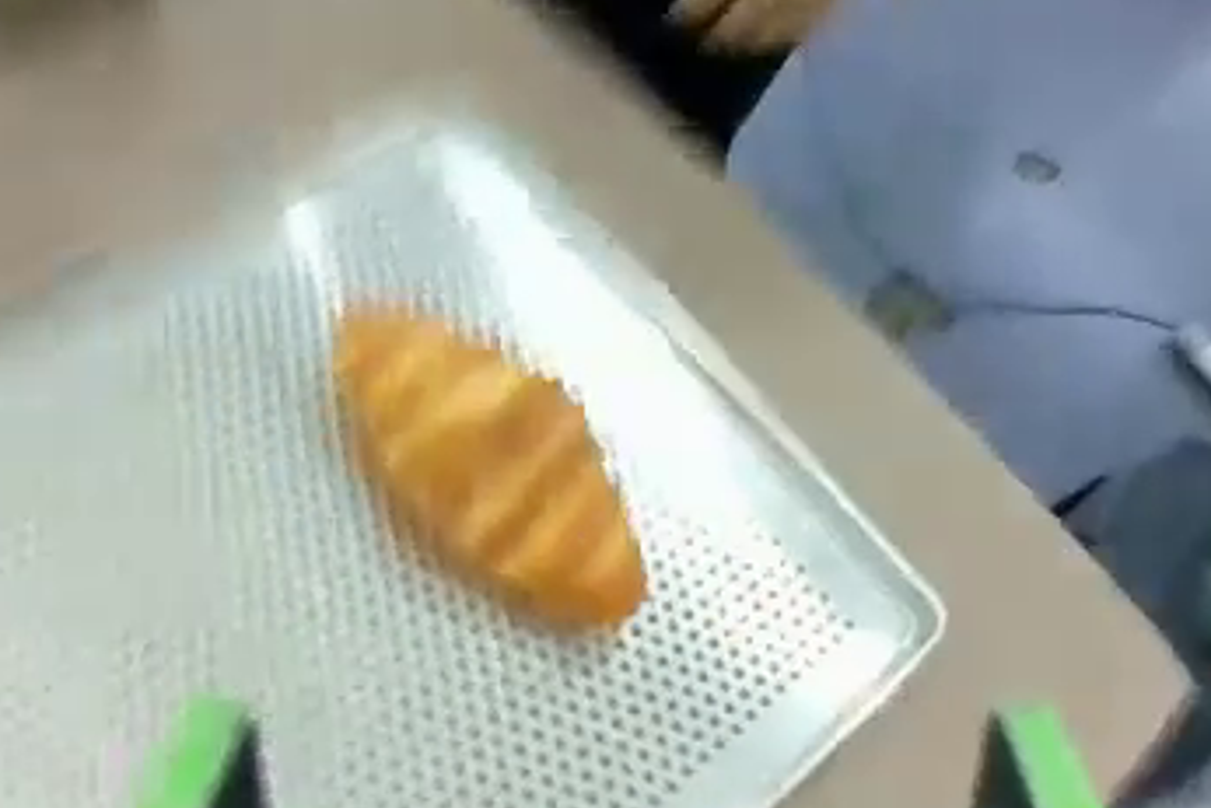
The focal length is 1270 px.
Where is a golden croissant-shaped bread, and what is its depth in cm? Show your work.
Pixel: (484, 452)
Opposite edges: (353, 312), (631, 613)
Size in the image = √((631 − 353)² + (613 − 312)²) = 410 px
Real size ≈ 14.5 cm
Distance from the camera = focal length × real size ÷ size in the image = 1270 × 14.5 ÷ 410 = 44.9 cm
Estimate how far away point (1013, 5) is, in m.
2.229
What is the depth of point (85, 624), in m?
0.393
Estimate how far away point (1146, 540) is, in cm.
112.1
